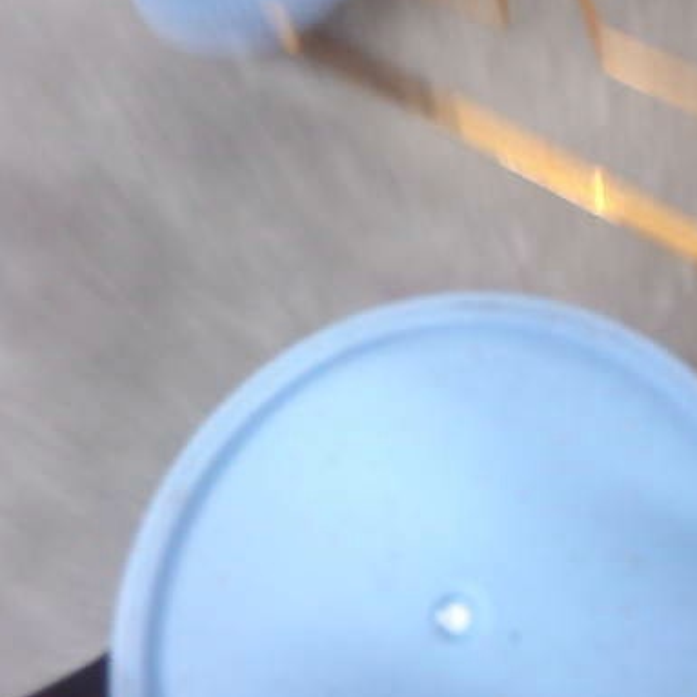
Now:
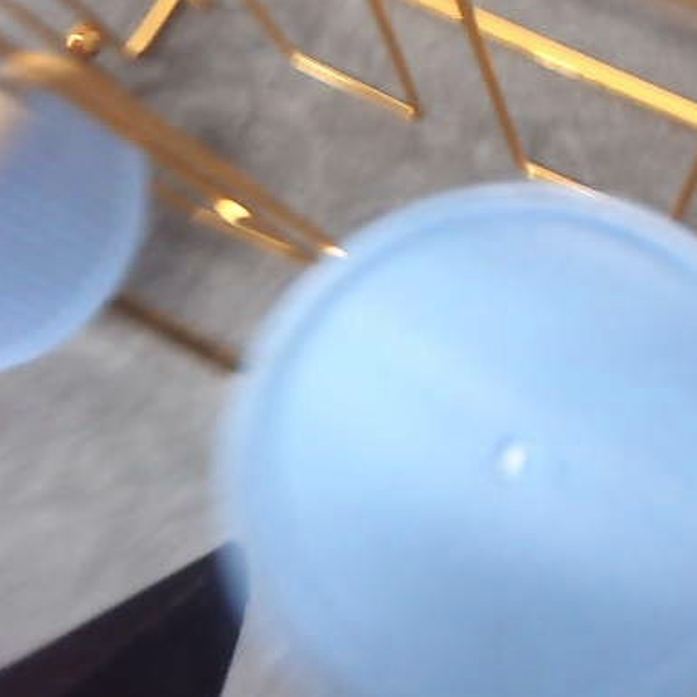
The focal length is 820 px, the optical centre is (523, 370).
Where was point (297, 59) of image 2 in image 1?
out of view
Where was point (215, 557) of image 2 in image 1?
on the gripper
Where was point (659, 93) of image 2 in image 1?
out of view
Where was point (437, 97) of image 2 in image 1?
out of view
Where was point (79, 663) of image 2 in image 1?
on the gripper
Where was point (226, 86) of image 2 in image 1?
out of view
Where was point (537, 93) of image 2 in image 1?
out of view
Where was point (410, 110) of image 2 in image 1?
out of view
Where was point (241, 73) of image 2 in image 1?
out of view
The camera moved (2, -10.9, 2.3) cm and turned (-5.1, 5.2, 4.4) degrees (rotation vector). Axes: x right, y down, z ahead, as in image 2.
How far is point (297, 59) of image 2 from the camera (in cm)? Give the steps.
Match in image 1: out of view, so can't triangulate
Estimated depth ≈ 25.9 cm
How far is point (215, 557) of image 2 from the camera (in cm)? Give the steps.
Match in image 1: it moves with the camera, so can't triangulate
Estimated depth ≈ 11.8 cm
